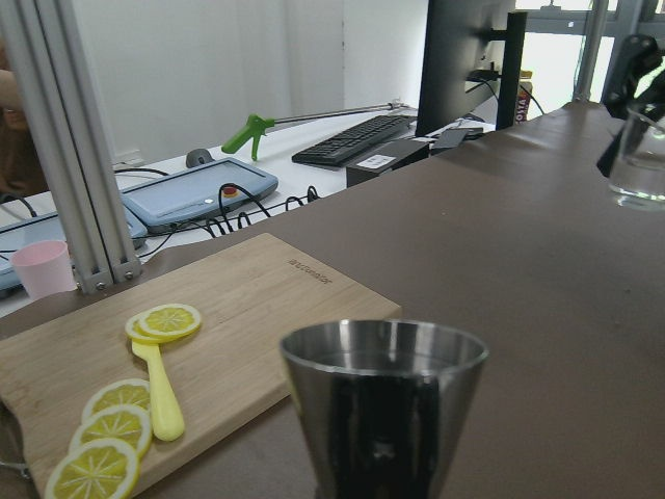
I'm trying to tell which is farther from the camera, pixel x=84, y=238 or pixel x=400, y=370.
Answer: Pixel x=84, y=238.
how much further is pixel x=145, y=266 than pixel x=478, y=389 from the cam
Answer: 18.6 cm.
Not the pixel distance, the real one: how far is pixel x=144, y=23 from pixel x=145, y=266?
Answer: 214.1 cm.
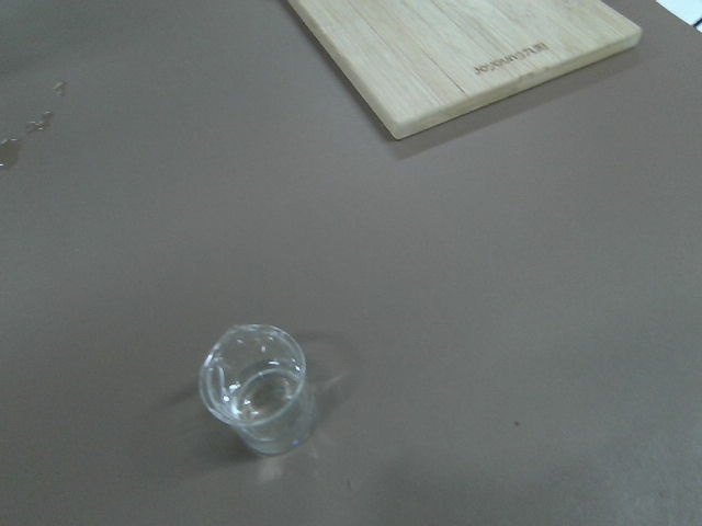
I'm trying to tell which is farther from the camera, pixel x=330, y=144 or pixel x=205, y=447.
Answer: Pixel x=330, y=144.
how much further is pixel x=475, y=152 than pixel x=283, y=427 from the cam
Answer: 11.4 cm.
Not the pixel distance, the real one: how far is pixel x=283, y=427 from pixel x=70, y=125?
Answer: 34.0 cm.
